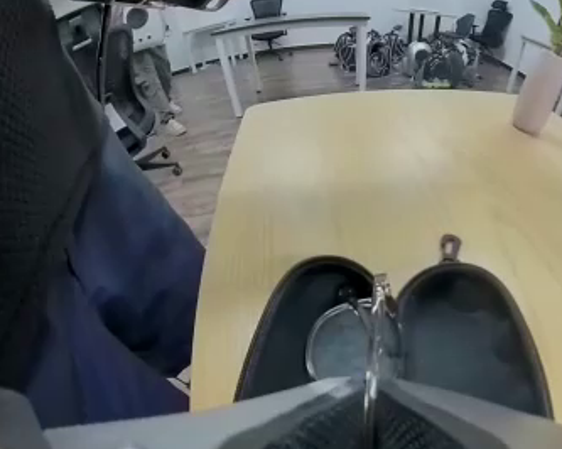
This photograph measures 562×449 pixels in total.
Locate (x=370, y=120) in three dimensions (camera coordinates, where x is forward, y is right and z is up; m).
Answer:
(0.350, 0.123, 0.157)

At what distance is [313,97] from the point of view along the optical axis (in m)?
0.458

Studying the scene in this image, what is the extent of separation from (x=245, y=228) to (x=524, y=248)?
0.817ft

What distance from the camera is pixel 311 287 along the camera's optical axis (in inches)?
5.72

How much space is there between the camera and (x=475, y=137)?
0.276m

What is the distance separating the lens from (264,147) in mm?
345

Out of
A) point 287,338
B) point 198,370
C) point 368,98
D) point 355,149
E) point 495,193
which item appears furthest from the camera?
point 368,98

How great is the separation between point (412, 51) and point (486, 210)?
325.5 centimetres

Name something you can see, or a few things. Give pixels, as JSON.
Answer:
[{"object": "open glasses case", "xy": [466, 328]}]

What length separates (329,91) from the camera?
2.666 m

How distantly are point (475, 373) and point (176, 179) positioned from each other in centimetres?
217.0

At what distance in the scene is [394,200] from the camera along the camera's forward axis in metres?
0.223

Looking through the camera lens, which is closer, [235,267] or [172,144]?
[235,267]

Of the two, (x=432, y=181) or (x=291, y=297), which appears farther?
(x=432, y=181)

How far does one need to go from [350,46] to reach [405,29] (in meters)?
1.365

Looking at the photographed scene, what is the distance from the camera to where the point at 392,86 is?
2572 mm

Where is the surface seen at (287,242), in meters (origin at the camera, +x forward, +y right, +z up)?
(0.216, 0.005, -0.015)

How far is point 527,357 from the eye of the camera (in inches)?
2.59
